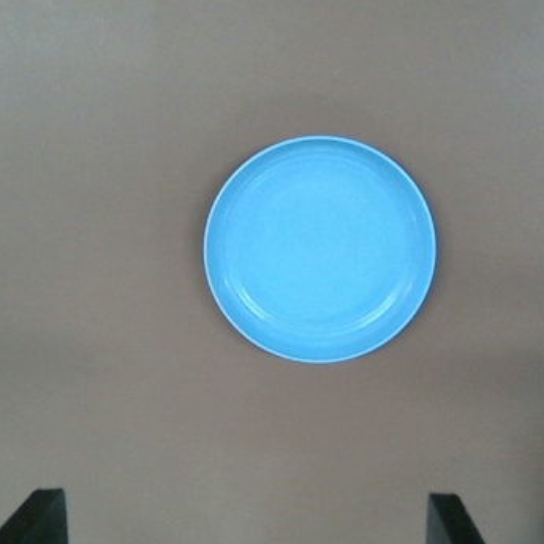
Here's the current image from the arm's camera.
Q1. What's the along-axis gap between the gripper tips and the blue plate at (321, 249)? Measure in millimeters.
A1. 382

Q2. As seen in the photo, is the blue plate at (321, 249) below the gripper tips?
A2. no

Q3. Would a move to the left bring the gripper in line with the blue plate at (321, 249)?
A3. no

